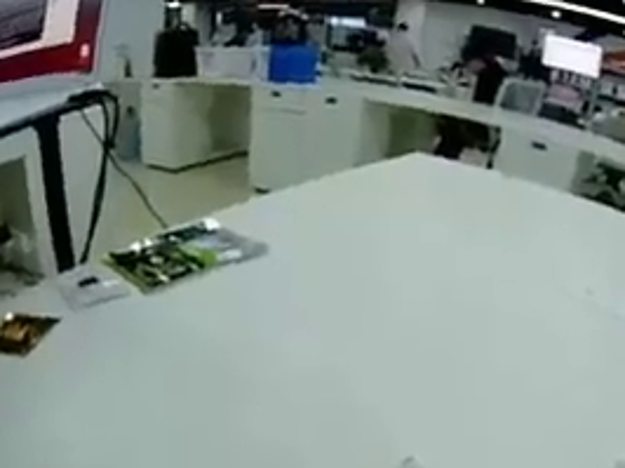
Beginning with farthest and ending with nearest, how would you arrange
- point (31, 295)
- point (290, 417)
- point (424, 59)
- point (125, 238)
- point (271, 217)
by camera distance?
point (424, 59), point (125, 238), point (271, 217), point (31, 295), point (290, 417)

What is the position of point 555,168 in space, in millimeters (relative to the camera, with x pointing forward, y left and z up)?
(2135, -1121, 360)

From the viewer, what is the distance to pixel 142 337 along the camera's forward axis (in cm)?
38.3

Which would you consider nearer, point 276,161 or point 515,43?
point 276,161

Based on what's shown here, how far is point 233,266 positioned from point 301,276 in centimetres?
7.3

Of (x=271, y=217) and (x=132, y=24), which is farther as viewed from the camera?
(x=132, y=24)

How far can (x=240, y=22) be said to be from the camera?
550.2 centimetres

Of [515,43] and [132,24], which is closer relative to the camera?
[132,24]

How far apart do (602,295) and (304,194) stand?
457mm

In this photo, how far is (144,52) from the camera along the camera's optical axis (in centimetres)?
423.6

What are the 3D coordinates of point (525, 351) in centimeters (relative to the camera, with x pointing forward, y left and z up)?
(39.6, -18.6, -9.6)

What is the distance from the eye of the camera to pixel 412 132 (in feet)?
10.97

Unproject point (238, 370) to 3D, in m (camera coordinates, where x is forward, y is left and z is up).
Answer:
(0.349, 0.054, -0.098)

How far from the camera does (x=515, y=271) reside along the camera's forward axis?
558mm

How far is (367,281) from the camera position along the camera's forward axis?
50.2 centimetres

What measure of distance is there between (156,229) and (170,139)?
125.3 cm

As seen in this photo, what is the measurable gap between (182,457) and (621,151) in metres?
2.88

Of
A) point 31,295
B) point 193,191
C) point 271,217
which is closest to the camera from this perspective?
point 31,295

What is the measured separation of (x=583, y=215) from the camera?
86.9cm

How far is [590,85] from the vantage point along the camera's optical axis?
175.68 inches

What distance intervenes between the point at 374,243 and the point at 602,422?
346 millimetres

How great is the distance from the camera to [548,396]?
337 mm

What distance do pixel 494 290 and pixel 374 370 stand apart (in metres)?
0.21
